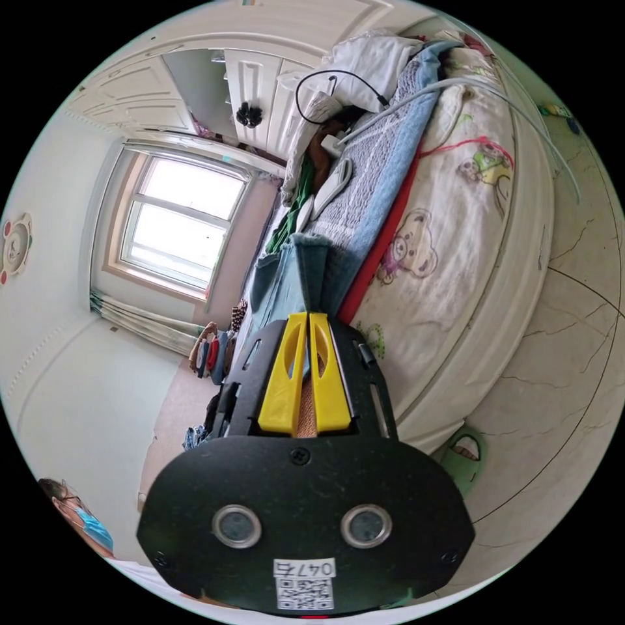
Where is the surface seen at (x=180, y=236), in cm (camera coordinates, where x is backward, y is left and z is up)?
(-300.5, 282.7, 166.3)

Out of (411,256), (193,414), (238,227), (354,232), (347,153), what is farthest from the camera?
(238,227)

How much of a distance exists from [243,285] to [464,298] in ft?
11.648

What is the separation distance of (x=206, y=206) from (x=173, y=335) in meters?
2.649

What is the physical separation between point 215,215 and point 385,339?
4.049m

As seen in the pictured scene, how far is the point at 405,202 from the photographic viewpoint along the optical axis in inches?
9.04

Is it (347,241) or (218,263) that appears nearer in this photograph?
(347,241)

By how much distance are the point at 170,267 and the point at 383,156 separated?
14.755 ft

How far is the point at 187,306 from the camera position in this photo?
3200 mm

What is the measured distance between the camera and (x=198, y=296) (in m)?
3.264

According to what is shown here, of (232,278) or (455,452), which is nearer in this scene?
(455,452)

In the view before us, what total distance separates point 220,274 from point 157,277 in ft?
5.229

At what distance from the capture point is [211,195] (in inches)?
111.71

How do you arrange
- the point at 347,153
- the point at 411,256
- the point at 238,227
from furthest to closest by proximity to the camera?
the point at 238,227, the point at 347,153, the point at 411,256

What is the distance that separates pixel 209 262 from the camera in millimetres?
3444

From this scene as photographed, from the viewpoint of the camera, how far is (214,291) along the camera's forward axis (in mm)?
3239

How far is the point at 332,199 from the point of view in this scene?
48.4 centimetres

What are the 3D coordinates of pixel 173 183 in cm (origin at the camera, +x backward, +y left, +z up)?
(-243.2, 287.1, 269.1)

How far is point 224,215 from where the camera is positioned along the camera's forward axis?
3084 mm

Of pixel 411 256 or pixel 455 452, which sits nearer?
pixel 411 256

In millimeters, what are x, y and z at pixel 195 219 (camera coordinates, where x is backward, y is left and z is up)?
(-2919, 2402, 1951)

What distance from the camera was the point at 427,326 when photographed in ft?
0.581

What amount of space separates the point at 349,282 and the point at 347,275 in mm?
15
